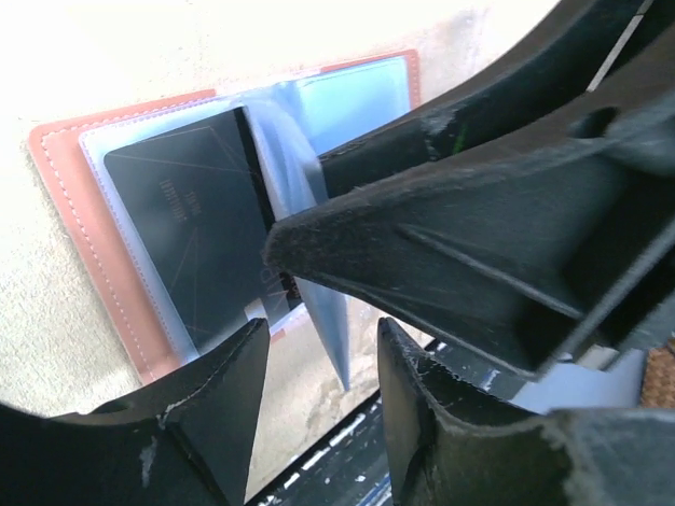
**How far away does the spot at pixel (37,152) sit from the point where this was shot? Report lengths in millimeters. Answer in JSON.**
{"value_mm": 119}

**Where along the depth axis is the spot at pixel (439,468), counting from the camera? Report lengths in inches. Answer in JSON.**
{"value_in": 2.2}

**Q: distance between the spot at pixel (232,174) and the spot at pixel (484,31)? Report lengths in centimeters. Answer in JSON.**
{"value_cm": 17.3}

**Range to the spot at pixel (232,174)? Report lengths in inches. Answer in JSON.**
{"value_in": 6.2}

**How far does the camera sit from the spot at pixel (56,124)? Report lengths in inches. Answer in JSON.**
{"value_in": 4.8}

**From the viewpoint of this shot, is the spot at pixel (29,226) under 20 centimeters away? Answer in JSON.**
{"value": true}

